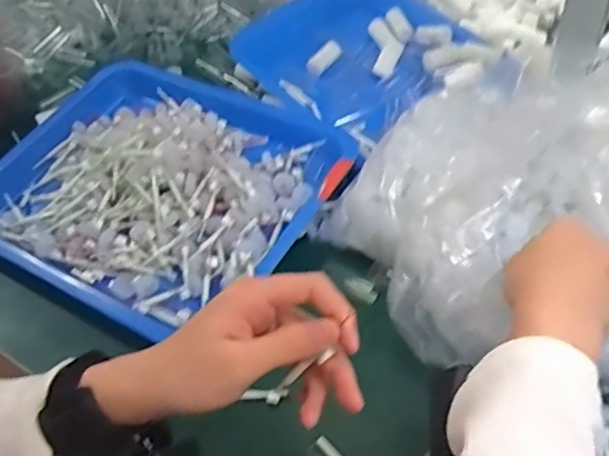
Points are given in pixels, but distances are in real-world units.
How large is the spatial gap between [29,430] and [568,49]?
48.5cm

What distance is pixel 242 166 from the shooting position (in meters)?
0.575

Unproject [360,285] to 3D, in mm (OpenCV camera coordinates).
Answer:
(47, 48, 506)

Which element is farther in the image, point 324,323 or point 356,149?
point 356,149

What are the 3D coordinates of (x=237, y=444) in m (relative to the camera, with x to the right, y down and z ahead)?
(-0.048, 0.156, 0.437)

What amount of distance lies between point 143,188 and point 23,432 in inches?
10.48

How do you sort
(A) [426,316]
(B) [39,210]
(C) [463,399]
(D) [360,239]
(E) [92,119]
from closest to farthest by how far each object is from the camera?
1. (C) [463,399]
2. (A) [426,316]
3. (D) [360,239]
4. (B) [39,210]
5. (E) [92,119]

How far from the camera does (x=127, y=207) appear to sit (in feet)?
1.829

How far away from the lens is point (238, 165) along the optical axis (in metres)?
0.574

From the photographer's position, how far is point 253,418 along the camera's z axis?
44.0cm

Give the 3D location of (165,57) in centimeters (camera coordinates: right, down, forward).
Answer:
(-18.0, -22.2, 79.0)

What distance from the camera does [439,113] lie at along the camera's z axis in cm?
51.9

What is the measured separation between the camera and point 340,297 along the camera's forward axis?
0.317 metres

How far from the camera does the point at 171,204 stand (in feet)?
1.815

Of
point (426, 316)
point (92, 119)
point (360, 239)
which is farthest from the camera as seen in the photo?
point (92, 119)

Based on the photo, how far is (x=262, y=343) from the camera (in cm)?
31.1

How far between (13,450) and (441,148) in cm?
37.7

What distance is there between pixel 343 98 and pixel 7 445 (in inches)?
18.11

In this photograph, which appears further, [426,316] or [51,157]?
[51,157]

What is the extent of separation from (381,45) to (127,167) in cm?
30.4

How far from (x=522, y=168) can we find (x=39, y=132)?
1.568ft

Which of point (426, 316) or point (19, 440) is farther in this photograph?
point (426, 316)

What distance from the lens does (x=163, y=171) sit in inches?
21.11
